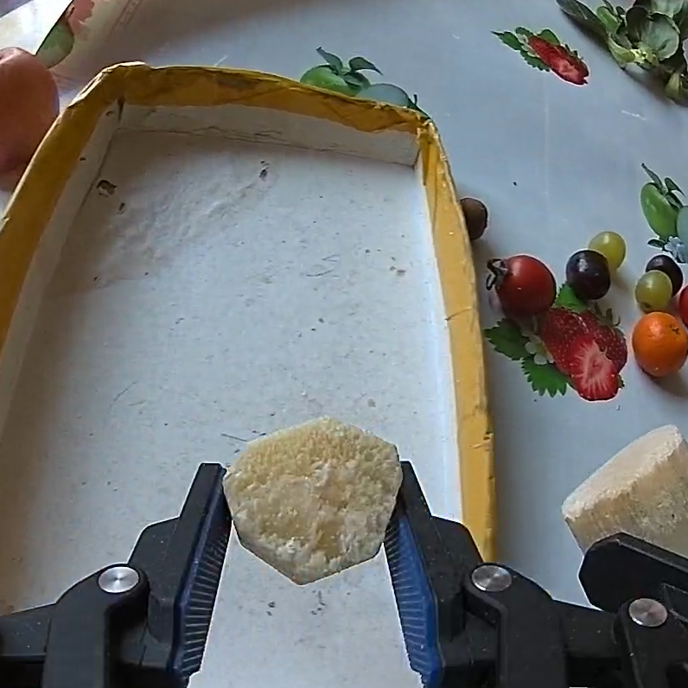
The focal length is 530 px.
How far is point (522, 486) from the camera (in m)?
0.211
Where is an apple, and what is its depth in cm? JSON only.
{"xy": [3, 119], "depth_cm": 23.4}
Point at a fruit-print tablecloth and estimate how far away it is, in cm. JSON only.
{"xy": [546, 146], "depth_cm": 32.0}
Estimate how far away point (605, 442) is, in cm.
22.6
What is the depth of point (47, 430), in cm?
19.2
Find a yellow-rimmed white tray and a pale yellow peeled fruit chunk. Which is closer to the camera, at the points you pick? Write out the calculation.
Yellow-rimmed white tray: pixel (460, 260), depth ~ 21.9 cm
Pale yellow peeled fruit chunk: pixel (311, 507), depth ~ 9.9 cm
Compare the depths: 9.9 < 21.9
Closer: pale yellow peeled fruit chunk
